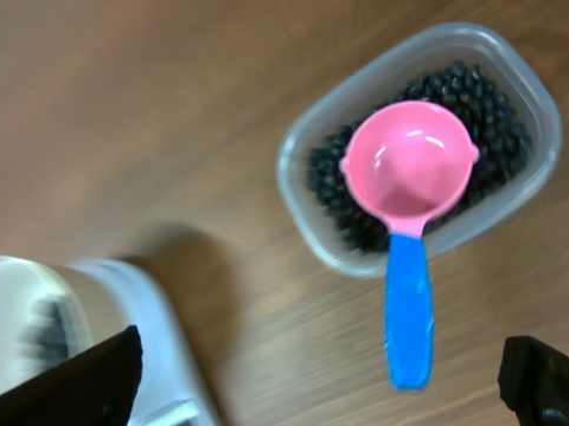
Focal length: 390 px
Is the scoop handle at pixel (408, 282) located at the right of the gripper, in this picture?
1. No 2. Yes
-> 2.
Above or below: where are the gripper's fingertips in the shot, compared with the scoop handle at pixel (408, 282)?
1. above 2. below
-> 2.
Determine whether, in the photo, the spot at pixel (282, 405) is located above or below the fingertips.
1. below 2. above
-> 1.
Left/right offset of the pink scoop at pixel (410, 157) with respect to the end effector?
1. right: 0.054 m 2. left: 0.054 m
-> 1.
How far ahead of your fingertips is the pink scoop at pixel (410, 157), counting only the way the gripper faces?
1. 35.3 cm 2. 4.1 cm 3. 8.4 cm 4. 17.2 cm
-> 4.
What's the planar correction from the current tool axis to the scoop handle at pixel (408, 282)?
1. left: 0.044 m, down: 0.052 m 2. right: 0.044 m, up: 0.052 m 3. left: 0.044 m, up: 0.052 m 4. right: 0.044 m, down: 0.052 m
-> 4.
